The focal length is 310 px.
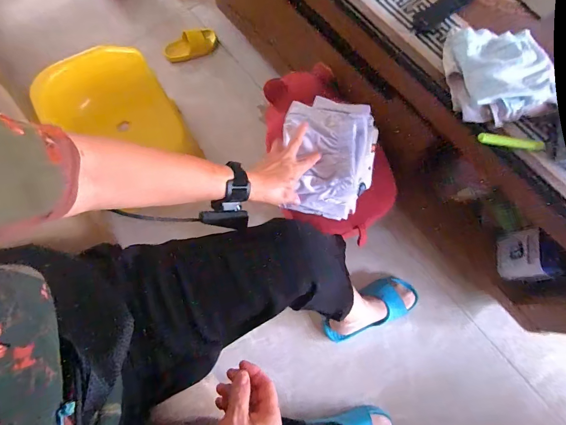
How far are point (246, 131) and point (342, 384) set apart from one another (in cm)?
77.0

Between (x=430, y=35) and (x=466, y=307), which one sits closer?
(x=430, y=35)

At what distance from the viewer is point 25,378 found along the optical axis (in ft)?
0.656

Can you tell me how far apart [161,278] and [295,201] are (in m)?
0.258

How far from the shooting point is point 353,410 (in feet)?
2.422

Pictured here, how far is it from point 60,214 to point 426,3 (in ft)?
2.139

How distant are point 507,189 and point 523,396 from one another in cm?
54.6

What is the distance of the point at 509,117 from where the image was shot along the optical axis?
0.472 m

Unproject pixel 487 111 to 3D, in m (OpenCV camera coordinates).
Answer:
(0.310, -0.154, 0.475)

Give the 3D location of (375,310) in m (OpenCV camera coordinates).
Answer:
(0.217, 0.231, 0.737)

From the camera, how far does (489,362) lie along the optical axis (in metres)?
0.798

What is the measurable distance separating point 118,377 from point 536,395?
952mm

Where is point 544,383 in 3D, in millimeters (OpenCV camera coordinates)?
(648, 424, 777)

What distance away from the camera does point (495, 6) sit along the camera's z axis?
0.578m

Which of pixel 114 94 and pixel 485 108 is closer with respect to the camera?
pixel 485 108

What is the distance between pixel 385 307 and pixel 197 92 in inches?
33.15

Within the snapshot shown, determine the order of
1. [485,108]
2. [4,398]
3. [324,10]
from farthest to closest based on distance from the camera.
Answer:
[324,10]
[485,108]
[4,398]

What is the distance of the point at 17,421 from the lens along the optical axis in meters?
0.190

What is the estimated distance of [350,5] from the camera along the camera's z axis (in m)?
0.576

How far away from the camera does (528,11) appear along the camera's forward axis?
0.553 meters

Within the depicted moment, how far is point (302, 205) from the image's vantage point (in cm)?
57.5

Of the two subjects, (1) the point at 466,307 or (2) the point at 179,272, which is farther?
(1) the point at 466,307

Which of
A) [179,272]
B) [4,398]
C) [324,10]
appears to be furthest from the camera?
[324,10]
